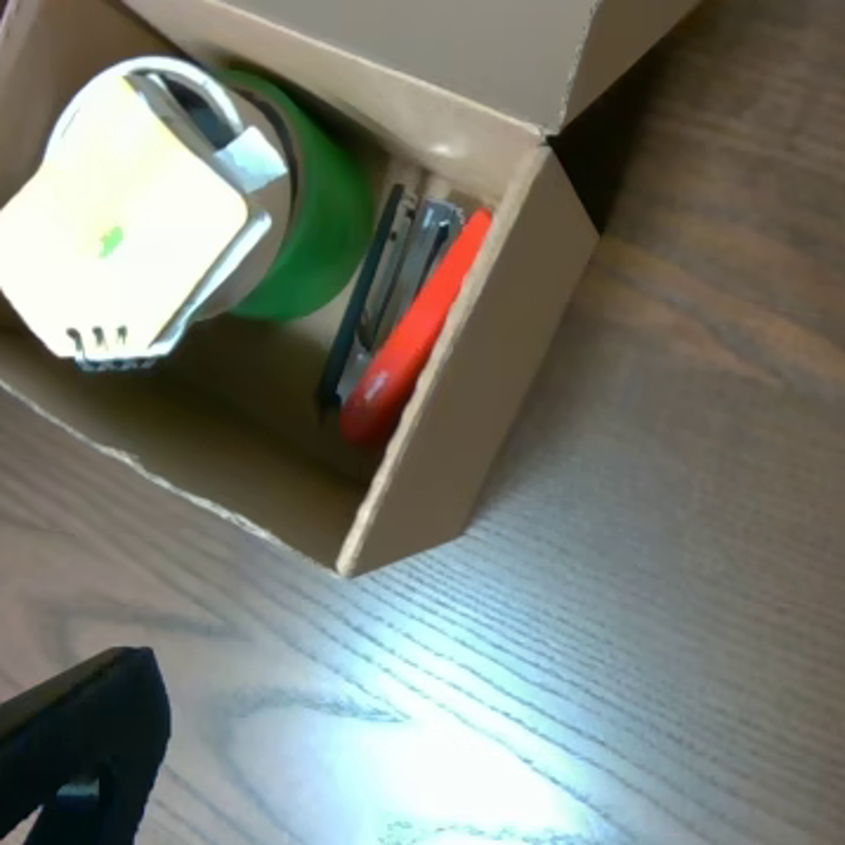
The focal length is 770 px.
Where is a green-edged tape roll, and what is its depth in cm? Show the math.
Position in the image: (326, 239)
Edges: (295, 103), (306, 316)
Size in pixels = sqrt((306 - 295)^2 + (316 - 103)^2) = 213 px
Physical size: about 8.1 cm
Distance from the camera = focal length * physical size / size in pixels = 770 * 8.1 / 213 = 29.3 cm
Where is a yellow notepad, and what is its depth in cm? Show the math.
Position in the image: (100, 246)
Edges: (33, 329), (183, 144)
Size in pixels = sqrt((183 - 33)^2 + (329 - 144)^2) = 238 px
Physical size: about 7.2 cm
Distance from the camera = focal length * physical size / size in pixels = 770 * 7.2 / 238 = 23.3 cm
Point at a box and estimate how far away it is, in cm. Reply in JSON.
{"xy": [452, 81], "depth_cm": 20.7}
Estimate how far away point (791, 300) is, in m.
0.282
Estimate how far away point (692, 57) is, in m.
0.293
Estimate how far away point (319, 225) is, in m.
0.281
